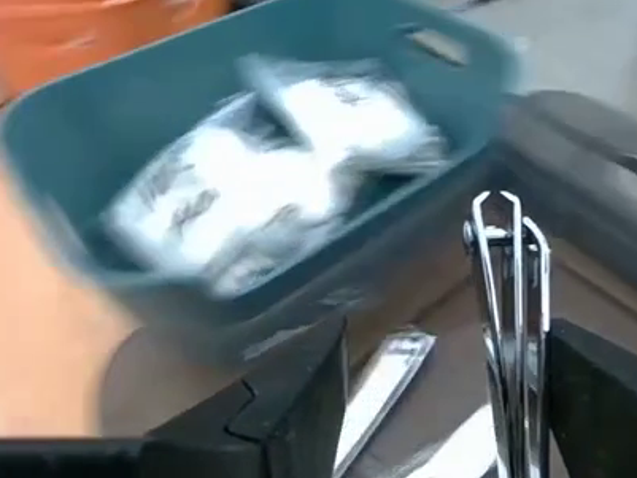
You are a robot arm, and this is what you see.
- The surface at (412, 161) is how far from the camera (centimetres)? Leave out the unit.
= 25.7
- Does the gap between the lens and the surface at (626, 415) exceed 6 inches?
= nope
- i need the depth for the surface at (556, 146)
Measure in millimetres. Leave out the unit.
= 219
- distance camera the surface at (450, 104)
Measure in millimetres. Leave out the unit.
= 267
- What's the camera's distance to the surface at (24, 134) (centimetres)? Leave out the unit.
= 23.4
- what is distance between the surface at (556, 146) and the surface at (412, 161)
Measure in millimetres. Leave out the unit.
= 70
